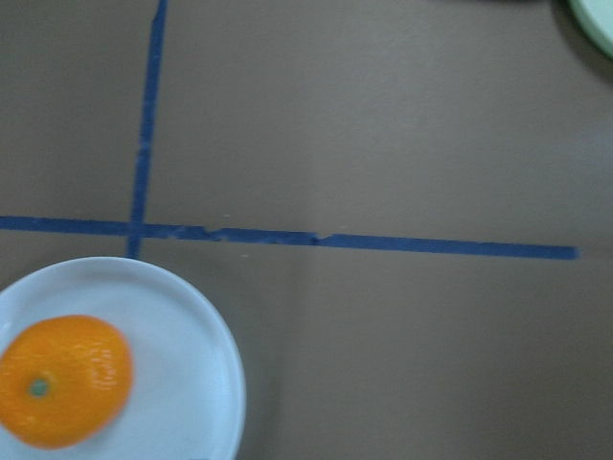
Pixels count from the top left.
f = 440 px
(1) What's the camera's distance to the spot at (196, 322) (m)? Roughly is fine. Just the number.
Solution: 0.30
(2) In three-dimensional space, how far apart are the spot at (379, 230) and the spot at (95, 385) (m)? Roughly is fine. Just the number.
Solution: 0.21
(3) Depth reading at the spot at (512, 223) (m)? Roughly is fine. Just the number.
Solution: 0.33
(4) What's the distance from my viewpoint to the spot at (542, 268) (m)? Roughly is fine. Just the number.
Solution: 0.33
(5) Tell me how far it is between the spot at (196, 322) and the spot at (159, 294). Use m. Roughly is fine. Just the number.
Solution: 0.03
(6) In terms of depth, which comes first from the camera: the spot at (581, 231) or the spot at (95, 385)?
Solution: spot at (95, 385)
